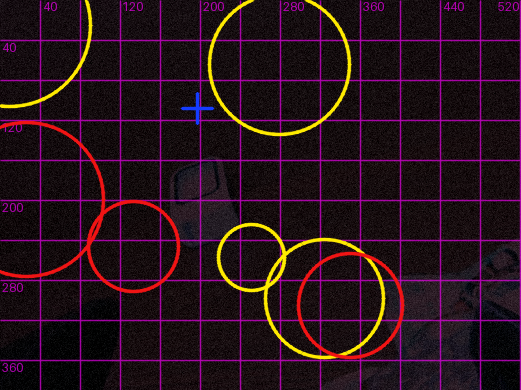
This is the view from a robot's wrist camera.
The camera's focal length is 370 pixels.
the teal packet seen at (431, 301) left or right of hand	right
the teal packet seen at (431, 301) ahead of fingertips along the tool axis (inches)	5.7
